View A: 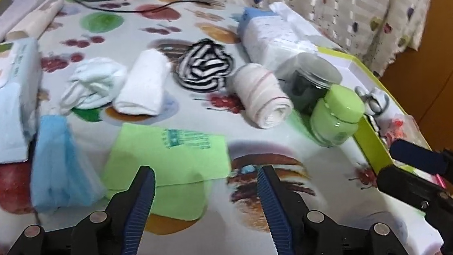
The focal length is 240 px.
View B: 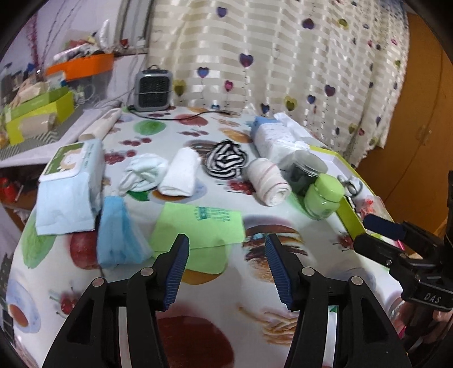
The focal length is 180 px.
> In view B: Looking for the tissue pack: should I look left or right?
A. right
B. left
B
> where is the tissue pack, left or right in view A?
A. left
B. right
A
